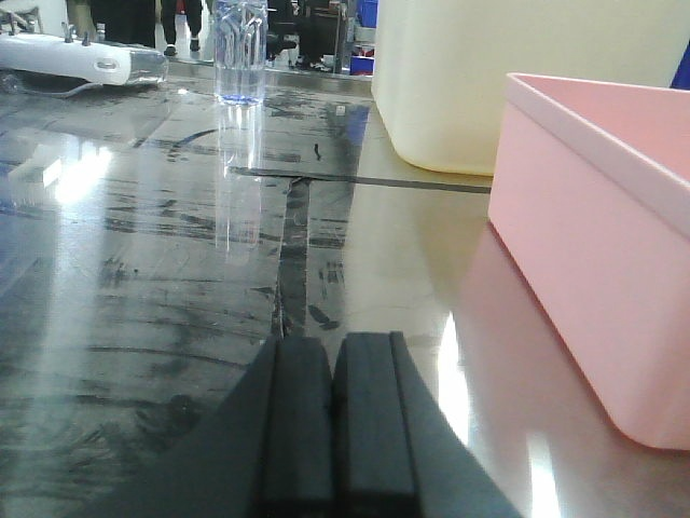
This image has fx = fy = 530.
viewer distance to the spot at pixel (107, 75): 59.5 cm
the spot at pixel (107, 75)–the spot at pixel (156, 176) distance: 25.6 cm
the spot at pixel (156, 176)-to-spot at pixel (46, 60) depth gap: 18.1 cm
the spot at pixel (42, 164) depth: 40.7 cm
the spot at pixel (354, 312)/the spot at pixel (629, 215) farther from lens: the spot at pixel (354, 312)
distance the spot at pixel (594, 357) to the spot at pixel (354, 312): 11.1 cm
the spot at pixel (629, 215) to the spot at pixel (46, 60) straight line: 60.2 cm
